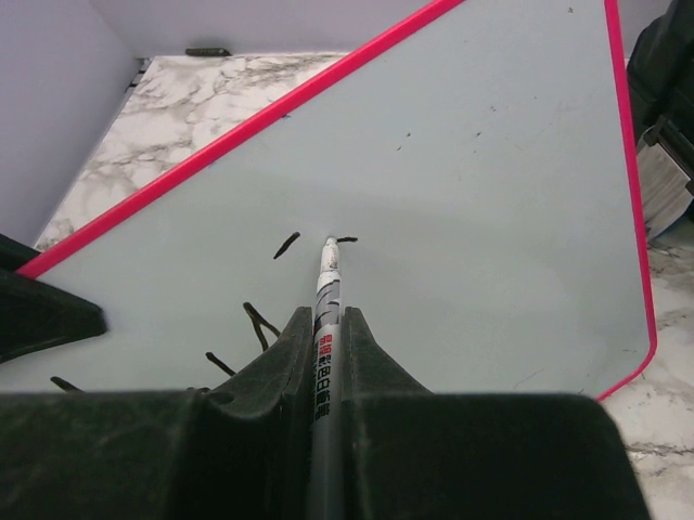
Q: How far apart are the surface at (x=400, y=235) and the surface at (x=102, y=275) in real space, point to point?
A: My estimate is 12.6cm.
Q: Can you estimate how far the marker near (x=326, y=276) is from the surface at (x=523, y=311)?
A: That's roughly 14.3cm.
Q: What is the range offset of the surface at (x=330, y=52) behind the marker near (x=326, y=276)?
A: About 43.4cm further away.
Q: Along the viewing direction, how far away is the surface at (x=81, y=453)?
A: That's 3.4cm.
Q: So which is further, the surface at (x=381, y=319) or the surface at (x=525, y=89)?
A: Farther: the surface at (x=381, y=319)
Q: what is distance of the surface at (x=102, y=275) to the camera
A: It's about 16.5cm away.
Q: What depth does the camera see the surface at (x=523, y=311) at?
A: The camera is 24.7cm from the surface at (x=523, y=311).
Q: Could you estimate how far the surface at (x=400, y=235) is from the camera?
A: Somewhere near 19.9cm.
